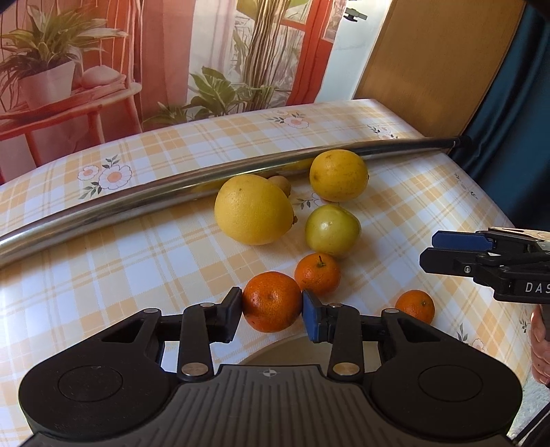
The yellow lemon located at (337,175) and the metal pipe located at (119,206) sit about 198 millimeters from each other.
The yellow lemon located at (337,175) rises 53 millimeters from the table.
